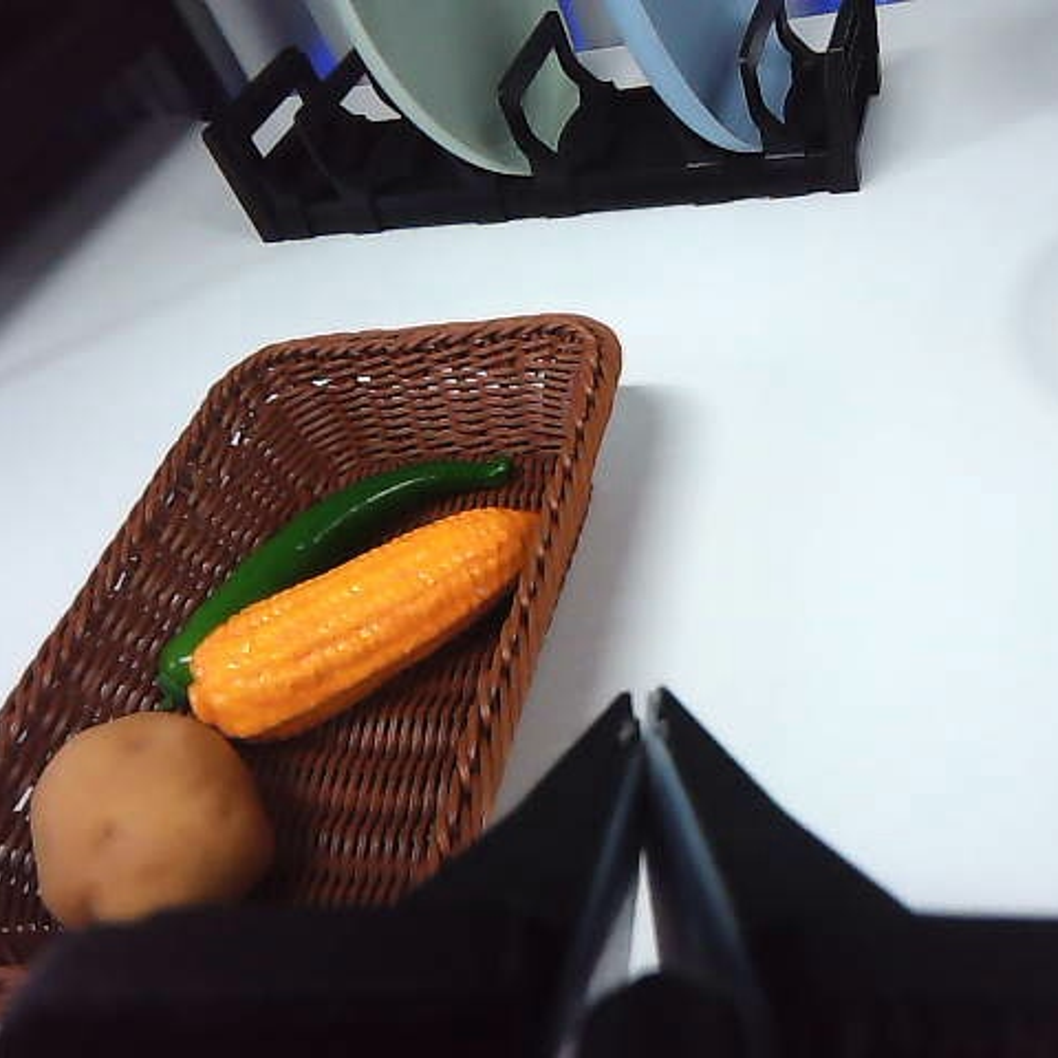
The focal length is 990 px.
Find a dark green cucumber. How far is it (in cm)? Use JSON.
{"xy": [309, 549], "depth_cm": 40.7}
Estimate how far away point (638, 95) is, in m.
0.647
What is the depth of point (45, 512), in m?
0.548
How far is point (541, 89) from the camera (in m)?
0.640
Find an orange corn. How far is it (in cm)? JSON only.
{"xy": [366, 624], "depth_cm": 35.1}
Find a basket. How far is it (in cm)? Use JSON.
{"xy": [552, 364], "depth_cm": 43.0}
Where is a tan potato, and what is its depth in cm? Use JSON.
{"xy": [148, 814], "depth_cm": 30.6}
